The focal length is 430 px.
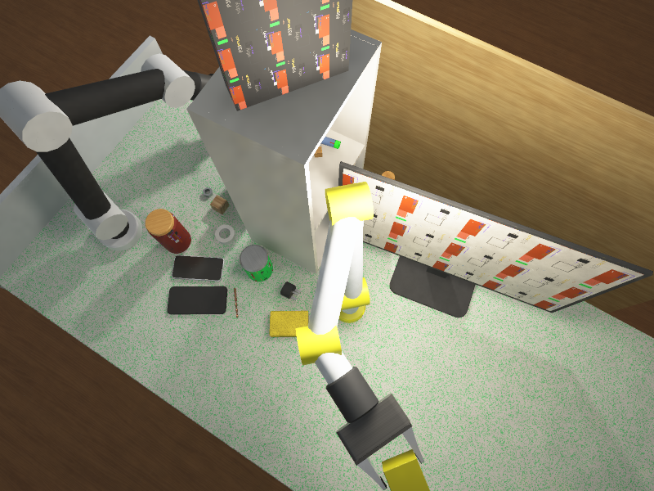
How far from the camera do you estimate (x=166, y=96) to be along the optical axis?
1.047 metres

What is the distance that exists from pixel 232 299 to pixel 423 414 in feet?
1.909

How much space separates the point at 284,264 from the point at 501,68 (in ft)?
2.461

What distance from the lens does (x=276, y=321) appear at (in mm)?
1141

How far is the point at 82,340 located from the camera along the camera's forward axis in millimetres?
1153

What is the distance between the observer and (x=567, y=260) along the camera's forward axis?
81.9 cm

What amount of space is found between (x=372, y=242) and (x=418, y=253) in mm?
127

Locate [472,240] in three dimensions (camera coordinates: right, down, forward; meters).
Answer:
(0.301, -0.011, 0.897)

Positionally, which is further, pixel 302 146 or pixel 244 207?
pixel 244 207

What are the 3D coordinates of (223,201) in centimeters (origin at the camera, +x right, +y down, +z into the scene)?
(-29.8, -12.6, 124.6)

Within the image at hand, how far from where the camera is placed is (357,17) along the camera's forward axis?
45.90 inches

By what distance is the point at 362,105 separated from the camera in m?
0.869

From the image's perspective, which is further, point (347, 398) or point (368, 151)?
point (368, 151)

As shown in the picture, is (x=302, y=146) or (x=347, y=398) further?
(x=347, y=398)

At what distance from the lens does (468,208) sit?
31.27 inches

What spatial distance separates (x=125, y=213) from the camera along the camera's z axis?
4.057 ft

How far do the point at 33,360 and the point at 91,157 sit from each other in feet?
4.140
